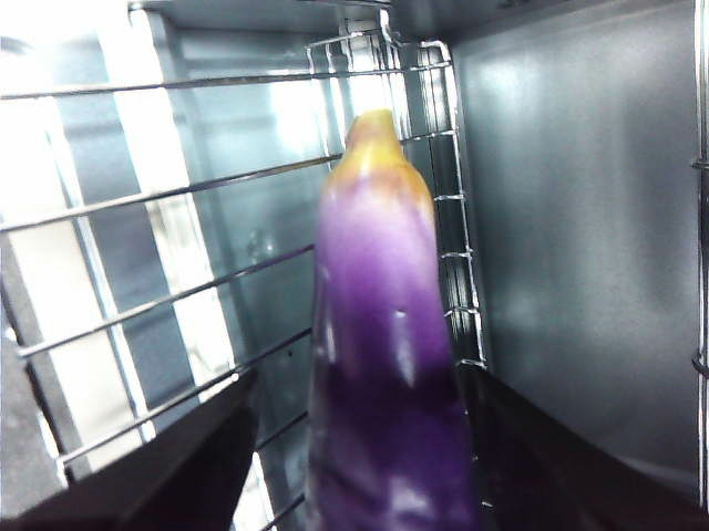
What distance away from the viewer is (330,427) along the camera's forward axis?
0.353ft

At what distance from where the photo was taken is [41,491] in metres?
0.13

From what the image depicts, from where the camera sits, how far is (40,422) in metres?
0.13

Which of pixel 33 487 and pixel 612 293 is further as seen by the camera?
pixel 612 293

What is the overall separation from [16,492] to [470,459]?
0.378 ft

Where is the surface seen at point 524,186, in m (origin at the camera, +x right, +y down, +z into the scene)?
(0.077, -0.037, 0.238)

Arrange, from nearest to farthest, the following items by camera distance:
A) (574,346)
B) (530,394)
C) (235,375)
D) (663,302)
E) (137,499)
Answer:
(137,499), (235,375), (663,302), (574,346), (530,394)

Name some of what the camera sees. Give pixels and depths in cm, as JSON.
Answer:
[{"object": "eggplant", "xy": [377, 333], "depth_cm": 10.6}]

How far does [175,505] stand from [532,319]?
0.21 meters

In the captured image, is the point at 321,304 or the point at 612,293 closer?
the point at 321,304

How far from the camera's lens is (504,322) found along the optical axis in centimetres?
26.4

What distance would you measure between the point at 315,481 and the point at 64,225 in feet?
0.31

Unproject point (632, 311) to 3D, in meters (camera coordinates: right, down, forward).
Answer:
(0.124, 0.022, 0.231)

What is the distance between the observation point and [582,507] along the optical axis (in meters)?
0.07

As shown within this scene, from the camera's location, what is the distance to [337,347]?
109mm

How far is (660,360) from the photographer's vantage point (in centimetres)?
23.1

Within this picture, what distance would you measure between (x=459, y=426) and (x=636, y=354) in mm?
167

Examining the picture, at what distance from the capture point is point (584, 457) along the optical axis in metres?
0.08
